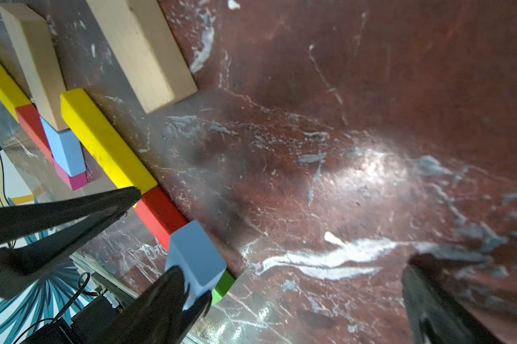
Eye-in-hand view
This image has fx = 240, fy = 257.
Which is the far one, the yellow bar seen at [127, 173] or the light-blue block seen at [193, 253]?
the yellow bar
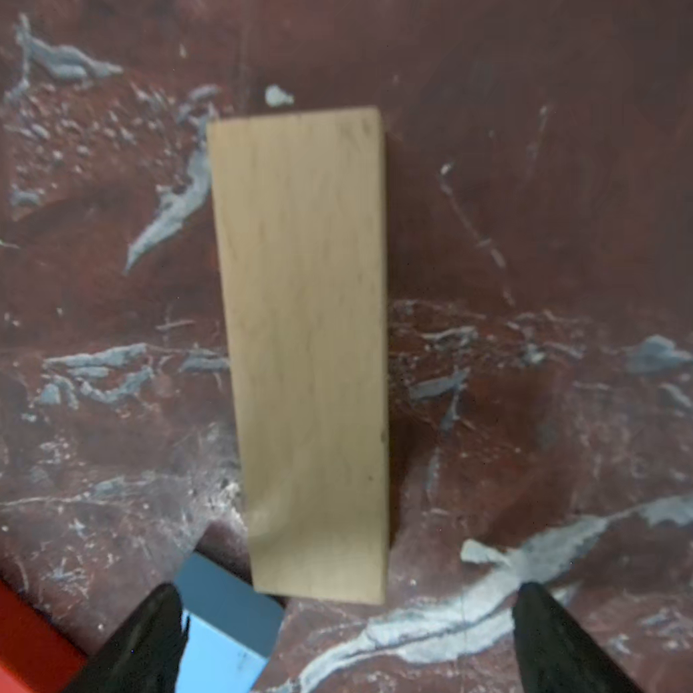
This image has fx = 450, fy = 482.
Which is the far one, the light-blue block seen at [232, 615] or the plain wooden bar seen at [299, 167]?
the light-blue block
